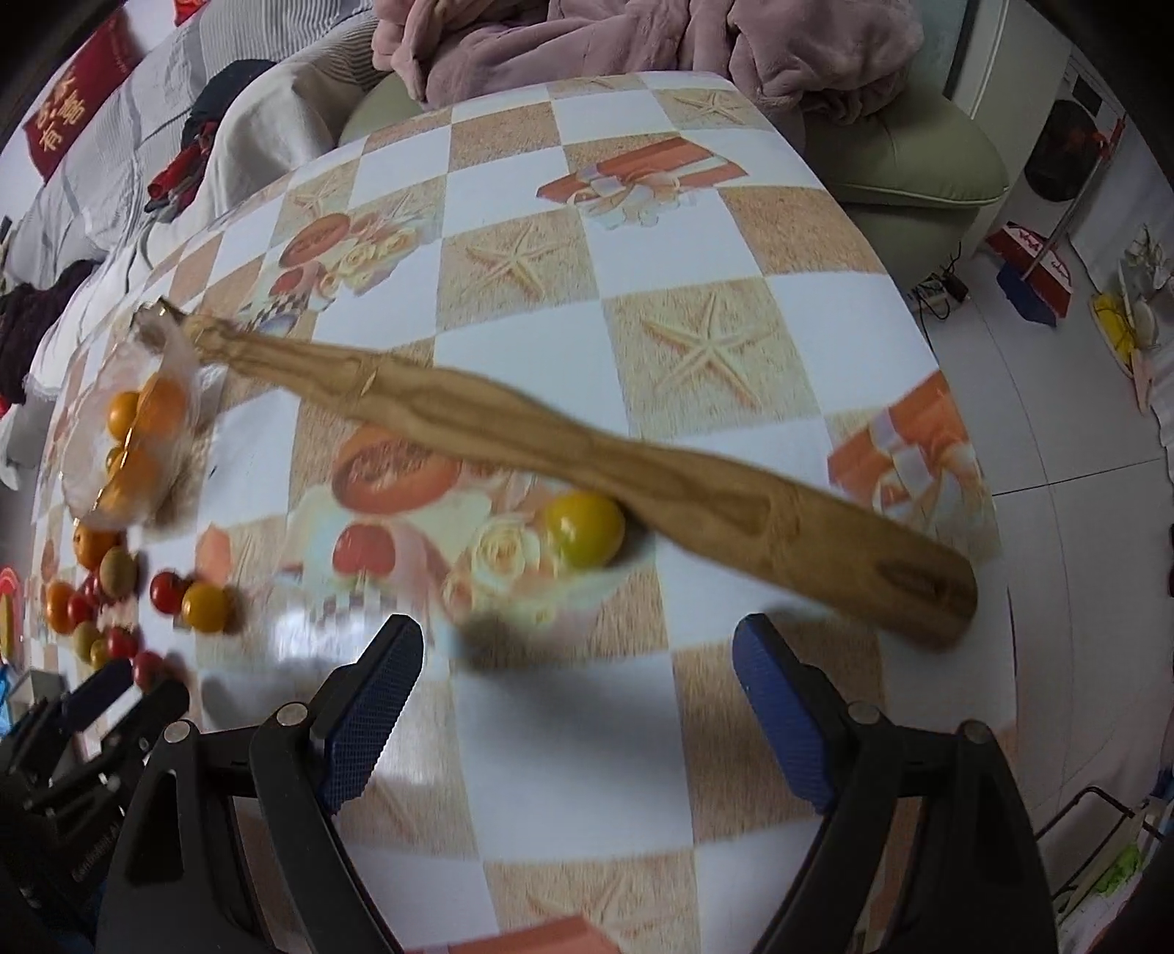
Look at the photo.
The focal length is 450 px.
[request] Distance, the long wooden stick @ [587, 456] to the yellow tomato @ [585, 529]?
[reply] Estimated: 25 millimeters.
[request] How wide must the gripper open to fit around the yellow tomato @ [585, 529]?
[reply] Approximately 20 millimeters.
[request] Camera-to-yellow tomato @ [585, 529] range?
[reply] Approximately 115 millimeters.
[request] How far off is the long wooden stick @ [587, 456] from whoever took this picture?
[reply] About 130 millimeters from the camera.
